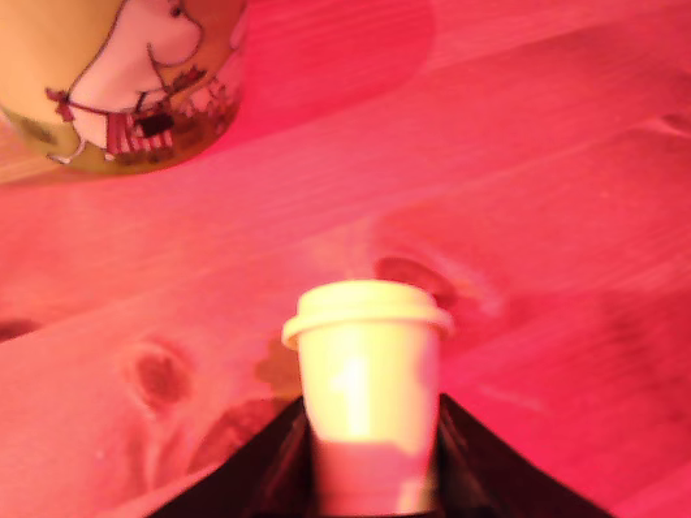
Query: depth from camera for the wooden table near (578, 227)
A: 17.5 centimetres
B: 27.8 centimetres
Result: A: 17.5 centimetres
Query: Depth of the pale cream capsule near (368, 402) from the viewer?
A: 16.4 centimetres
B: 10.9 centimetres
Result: B: 10.9 centimetres
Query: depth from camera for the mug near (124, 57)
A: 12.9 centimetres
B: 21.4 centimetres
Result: A: 12.9 centimetres
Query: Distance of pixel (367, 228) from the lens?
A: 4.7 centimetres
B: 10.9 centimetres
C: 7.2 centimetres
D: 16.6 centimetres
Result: D: 16.6 centimetres
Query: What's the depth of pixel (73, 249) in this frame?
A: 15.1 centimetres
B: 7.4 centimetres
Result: A: 15.1 centimetres
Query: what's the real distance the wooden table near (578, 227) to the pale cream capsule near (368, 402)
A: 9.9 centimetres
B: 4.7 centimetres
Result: A: 9.9 centimetres
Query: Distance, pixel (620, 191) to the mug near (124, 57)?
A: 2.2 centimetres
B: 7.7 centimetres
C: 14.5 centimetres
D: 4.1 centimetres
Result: C: 14.5 centimetres
